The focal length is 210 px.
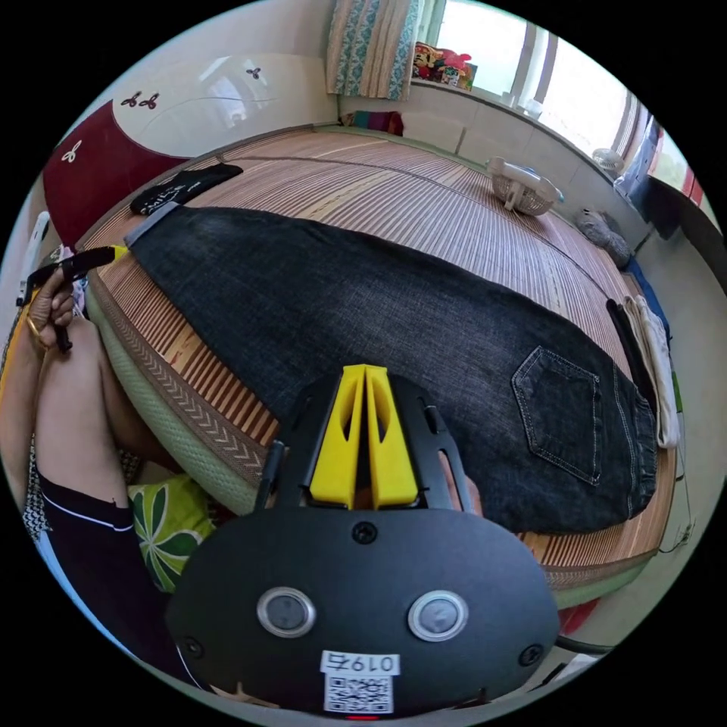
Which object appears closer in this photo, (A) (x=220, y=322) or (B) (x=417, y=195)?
(A) (x=220, y=322)

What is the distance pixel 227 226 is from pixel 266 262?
192 mm

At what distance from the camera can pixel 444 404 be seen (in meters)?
0.244

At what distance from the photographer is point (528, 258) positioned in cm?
45.0

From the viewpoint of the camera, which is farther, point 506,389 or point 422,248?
point 422,248

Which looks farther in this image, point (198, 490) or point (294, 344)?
point (198, 490)

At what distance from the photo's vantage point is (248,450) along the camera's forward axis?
0.714ft

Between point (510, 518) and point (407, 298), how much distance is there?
0.320 m

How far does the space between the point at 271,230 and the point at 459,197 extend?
0.658 metres

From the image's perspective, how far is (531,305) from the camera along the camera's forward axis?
30.6 centimetres

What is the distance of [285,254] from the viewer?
0.319m

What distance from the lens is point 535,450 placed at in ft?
0.719

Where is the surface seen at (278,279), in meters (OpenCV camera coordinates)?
(-0.138, -0.136, 0.298)

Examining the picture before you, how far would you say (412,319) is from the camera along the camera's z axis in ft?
0.964

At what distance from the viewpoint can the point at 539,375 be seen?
0.864 ft

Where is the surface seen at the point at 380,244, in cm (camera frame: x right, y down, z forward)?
(2.4, -21.8, 34.0)

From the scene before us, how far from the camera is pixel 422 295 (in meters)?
0.313

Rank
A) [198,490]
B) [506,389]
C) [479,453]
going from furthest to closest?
[198,490] > [506,389] > [479,453]

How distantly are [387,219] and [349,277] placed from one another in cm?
22.8

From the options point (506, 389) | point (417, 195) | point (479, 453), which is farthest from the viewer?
point (417, 195)

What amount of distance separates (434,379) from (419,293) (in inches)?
5.57

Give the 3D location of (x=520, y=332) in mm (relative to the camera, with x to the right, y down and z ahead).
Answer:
(253, -57, 292)

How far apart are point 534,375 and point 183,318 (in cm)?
57.3
